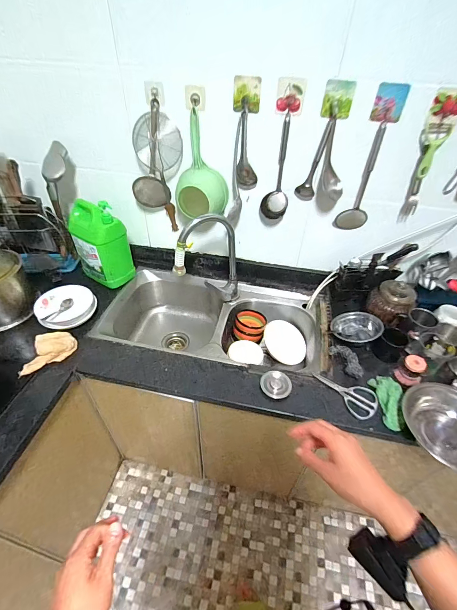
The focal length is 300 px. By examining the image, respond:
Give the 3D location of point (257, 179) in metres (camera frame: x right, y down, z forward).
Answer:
(0.093, -0.401, 0.962)

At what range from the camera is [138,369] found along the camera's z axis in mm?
862

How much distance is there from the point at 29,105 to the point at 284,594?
1913 mm

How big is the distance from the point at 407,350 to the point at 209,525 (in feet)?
3.434

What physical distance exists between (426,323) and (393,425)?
316 mm

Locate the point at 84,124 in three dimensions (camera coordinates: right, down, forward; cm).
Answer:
(-47.0, -58.7, 97.9)

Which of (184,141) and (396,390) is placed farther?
(184,141)

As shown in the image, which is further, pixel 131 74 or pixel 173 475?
pixel 173 475

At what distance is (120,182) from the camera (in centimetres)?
107.7

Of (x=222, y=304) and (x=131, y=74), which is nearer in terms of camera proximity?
(x=131, y=74)

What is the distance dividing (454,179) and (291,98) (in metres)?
0.508

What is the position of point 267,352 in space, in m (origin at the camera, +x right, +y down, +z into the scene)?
(0.139, 0.170, 1.078)

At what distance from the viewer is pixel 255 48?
0.760 meters

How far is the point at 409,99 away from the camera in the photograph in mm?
794

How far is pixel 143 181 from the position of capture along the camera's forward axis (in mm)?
1011

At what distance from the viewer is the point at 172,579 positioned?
1.124m

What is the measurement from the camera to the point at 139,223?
1175 mm

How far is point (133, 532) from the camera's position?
1.233 metres

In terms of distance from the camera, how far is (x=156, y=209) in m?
1.094

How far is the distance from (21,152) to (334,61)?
105.4cm

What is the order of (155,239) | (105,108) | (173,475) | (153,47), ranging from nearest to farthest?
(153,47), (105,108), (155,239), (173,475)

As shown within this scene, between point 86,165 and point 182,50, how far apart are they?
0.498 meters

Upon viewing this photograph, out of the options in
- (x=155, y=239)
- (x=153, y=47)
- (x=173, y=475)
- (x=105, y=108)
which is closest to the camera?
(x=153, y=47)
